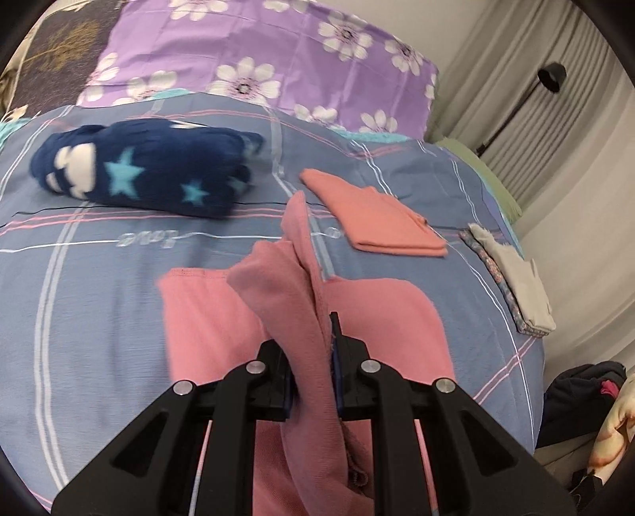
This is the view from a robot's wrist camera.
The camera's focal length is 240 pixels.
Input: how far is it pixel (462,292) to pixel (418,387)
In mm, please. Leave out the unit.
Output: 329
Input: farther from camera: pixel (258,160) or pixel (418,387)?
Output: pixel (258,160)
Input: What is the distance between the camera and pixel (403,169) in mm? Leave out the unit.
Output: 634
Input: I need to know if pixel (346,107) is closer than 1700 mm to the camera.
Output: Yes
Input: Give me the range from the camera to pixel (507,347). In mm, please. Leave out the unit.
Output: 292
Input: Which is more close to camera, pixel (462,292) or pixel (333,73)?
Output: pixel (462,292)
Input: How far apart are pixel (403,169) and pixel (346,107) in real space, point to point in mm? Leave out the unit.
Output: 402
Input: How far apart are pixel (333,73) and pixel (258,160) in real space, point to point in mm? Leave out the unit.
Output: 629
